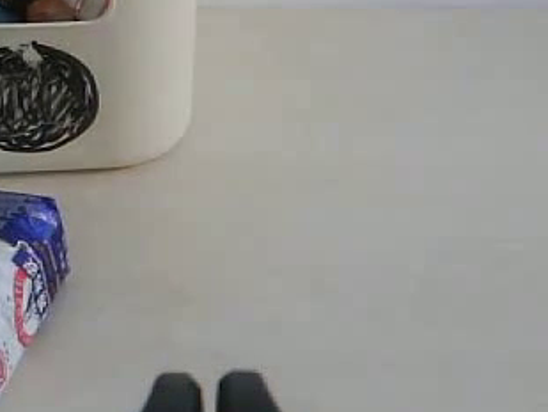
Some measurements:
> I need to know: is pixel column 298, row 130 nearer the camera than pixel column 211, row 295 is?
No
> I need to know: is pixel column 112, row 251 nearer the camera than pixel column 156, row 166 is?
Yes
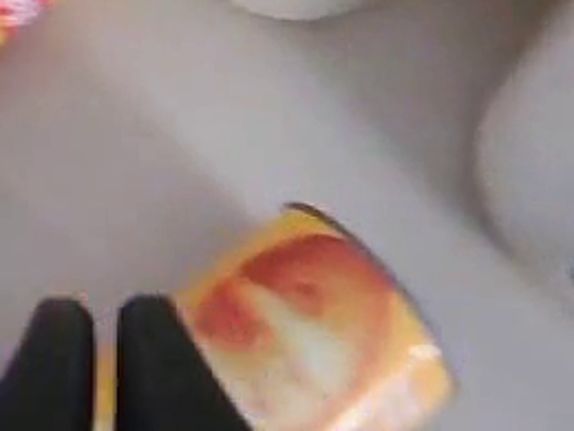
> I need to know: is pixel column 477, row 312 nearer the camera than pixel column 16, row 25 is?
No
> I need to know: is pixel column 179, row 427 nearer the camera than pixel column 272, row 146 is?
Yes
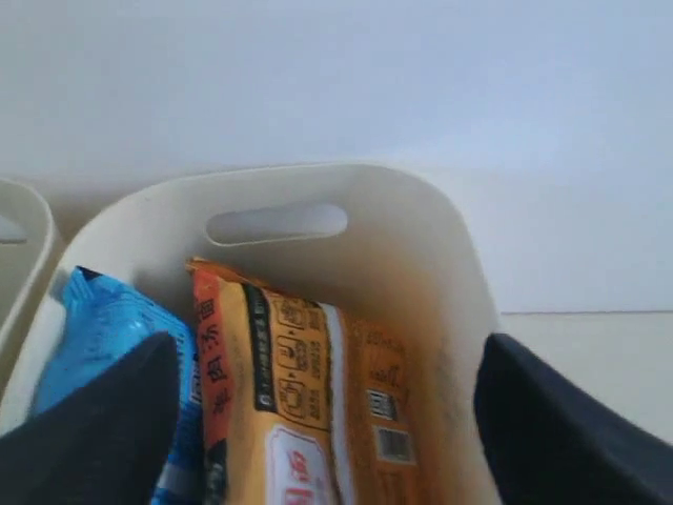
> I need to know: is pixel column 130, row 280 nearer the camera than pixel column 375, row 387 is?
No
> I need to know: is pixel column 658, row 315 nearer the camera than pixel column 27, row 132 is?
No
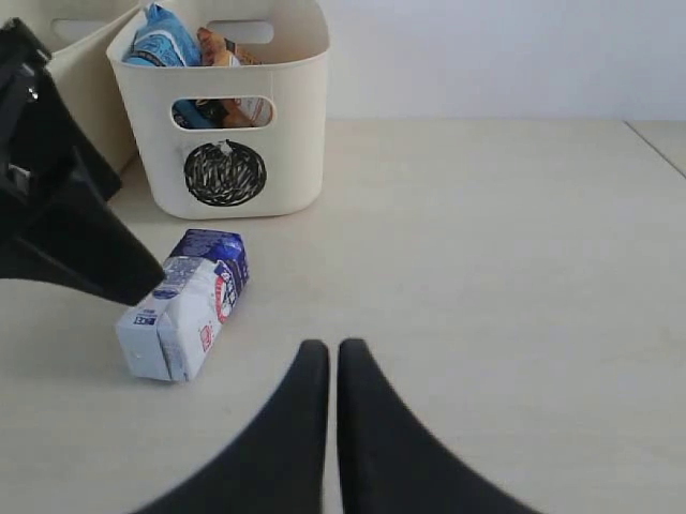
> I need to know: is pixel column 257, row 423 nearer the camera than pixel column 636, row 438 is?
Yes
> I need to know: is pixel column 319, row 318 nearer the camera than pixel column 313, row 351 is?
No
